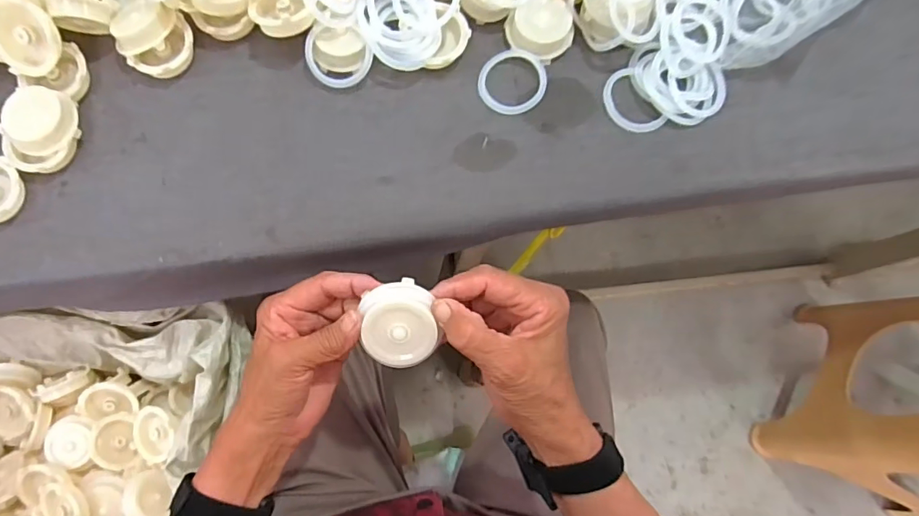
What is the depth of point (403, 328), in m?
0.31
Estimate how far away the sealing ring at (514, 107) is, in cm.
42.8
